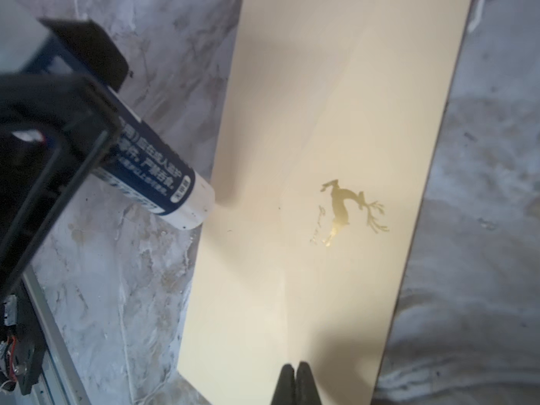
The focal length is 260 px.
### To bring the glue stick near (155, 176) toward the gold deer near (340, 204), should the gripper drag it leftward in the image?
no

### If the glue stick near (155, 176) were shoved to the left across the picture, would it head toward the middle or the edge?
the edge

